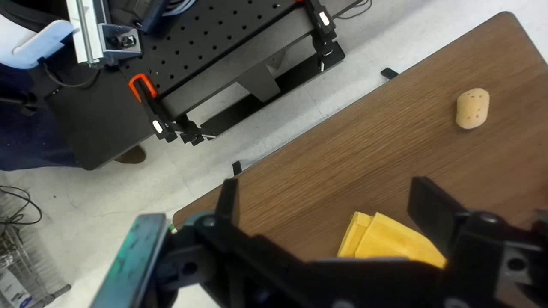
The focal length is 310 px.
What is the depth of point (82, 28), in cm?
43.3
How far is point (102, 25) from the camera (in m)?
0.43
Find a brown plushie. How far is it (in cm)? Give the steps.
Pixel: (472, 108)
Opposite edges: (471, 128), (473, 88)
Span in pixels = sqrt((473 - 471)^2 + (128 - 88)^2) = 40 px
Actual span ≈ 5.8 cm
Distance = focal length * actual span / span in pixels = 310 * 5.8 / 40 = 45.0 cm
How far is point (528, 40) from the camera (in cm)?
46.0
